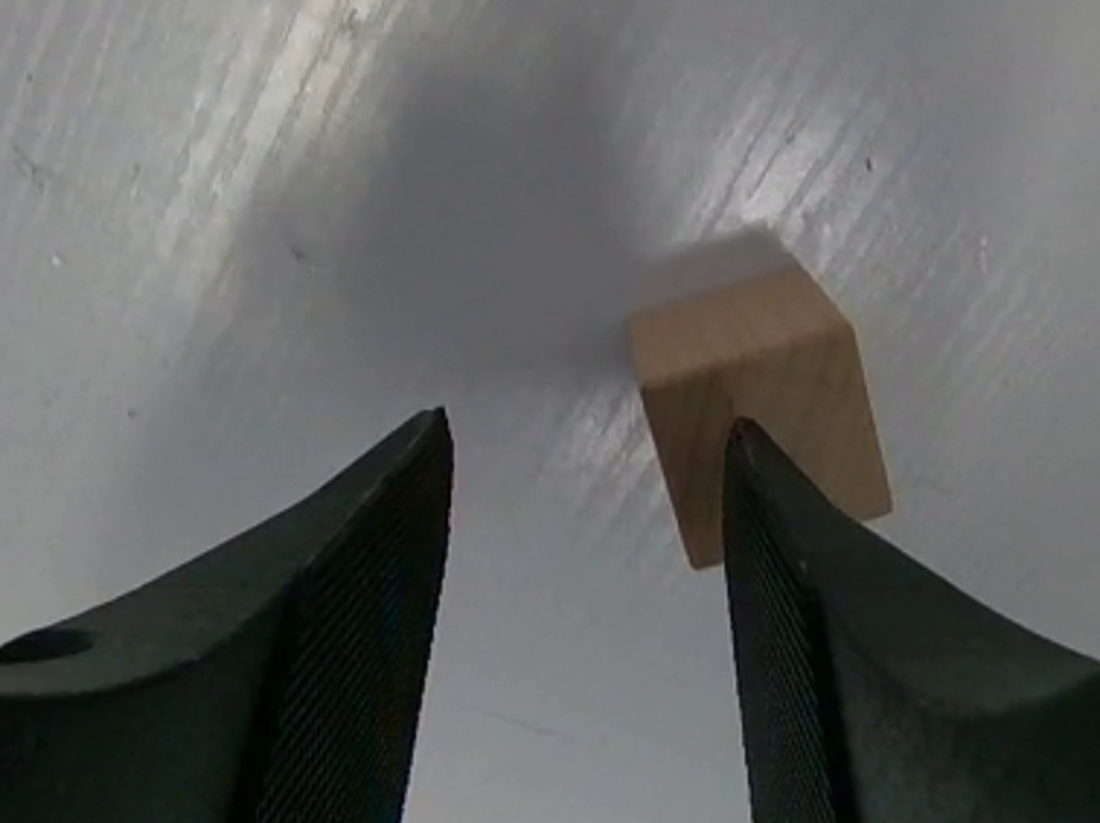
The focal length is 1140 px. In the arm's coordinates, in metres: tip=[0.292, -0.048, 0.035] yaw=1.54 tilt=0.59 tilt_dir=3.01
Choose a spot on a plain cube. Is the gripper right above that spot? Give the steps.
Plain cube: at (763, 350)
Where the gripper would land: (578, 359)
Gap right in the image ~ 0.024 m
Gap up in the image ~ 0.012 m
Image right, in the arm's axes = (cos(yaw), sin(yaw)) = (cos(1.54), sin(1.54)) = (0.031, 1.000)
Image up, in the arm's axes = (-sin(yaw), cos(yaw)) = (-1.000, 0.031)
Move = gap right * image right + gap up * image up = 0.024 * (0.031, 1.000) + 0.012 * (-1.000, 0.031) = (-0.011, 0.024) m
Target = tip + move = (0.292, -0.048) + (-0.011, 0.024) = (0.281, -0.024) m
Length of the move = sqrt((-0.011)**2 + 0.024**2) = 0.026 m
Lined up (within 0.02 m)? 0.026 >= 0.02, so no
